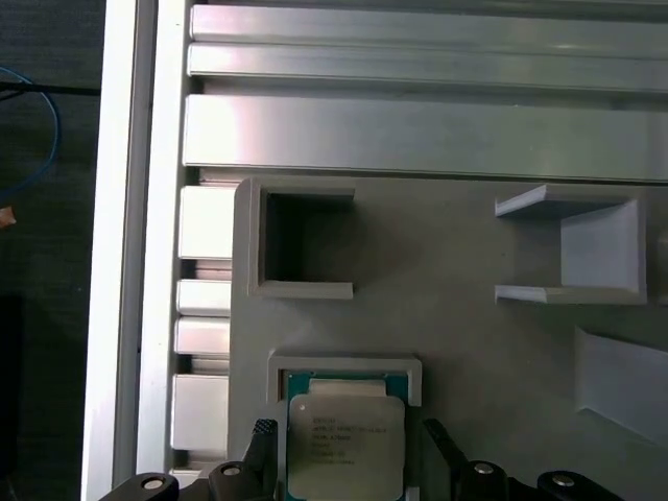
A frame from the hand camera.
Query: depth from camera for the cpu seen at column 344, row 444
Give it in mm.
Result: 150 mm
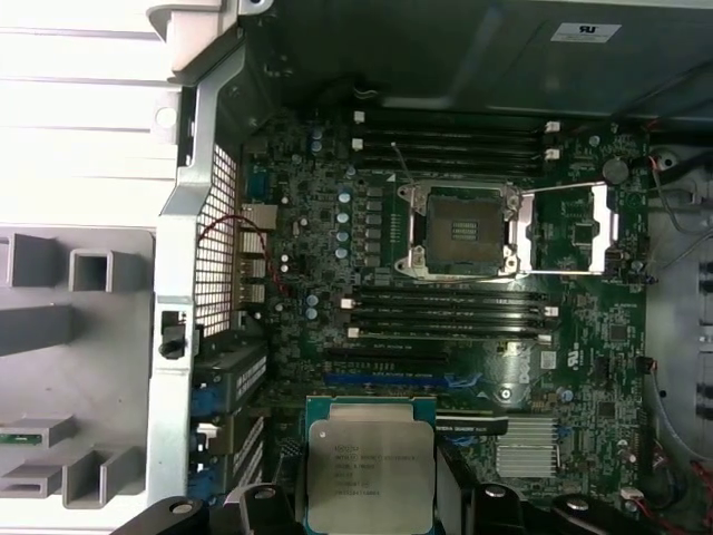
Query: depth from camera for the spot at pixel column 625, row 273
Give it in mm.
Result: 336 mm
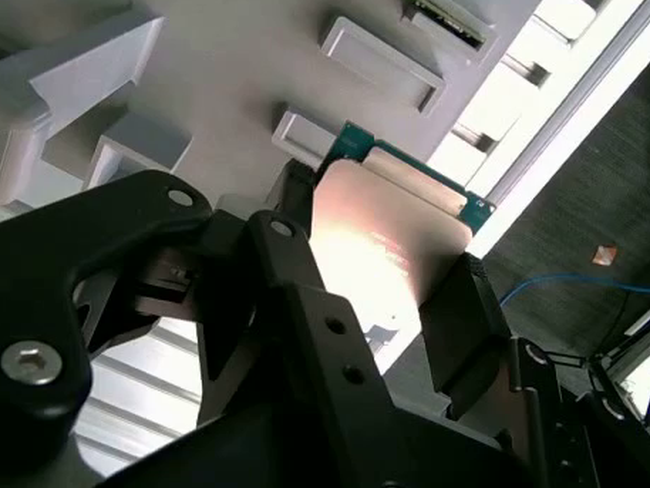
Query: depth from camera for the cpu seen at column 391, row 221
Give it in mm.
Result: 147 mm
